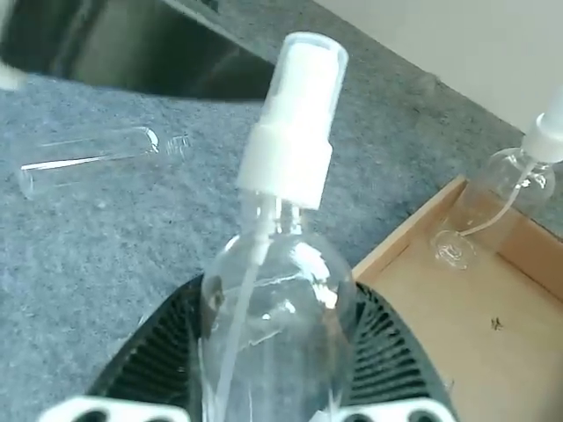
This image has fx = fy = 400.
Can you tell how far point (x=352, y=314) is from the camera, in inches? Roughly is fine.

about 4 in

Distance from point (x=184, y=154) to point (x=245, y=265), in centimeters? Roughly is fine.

about 24 cm

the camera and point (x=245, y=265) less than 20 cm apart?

yep

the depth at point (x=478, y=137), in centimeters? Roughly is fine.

about 40 cm

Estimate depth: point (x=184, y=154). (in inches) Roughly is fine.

about 12 in

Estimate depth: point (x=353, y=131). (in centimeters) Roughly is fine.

about 37 cm

